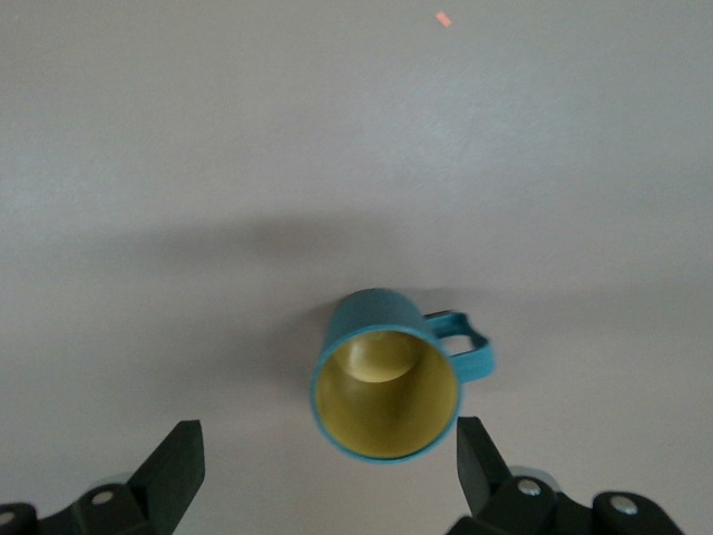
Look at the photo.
What is the Euclidean distance between the upright cup at (389, 376) and the surface at (580, 196), in inches? Format: JSON
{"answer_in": 7.4}
As seen in the photo, which lies farther from the camera: the surface at (115, 504) or the surface at (624, 133)? Format: JSON
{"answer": "surface at (624, 133)"}
So how far away from us is the upright cup at (389, 376) in this picture, in inches? Format: JSON
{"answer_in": 12.8}
Estimate the distance between the camera and the surface at (505, 30). Give it in inches. Format: JSON
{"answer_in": 11.0}
Estimate depth: the surface at (572, 362). Give it in inches. Format: JSON
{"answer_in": 12.8}
camera to the surface at (580, 196) distance pls
Give it in inches. Format: JSON
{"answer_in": 11.8}
Find the depth of the surface at (491, 188). Give it in inches. Format: JSON
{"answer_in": 11.8}
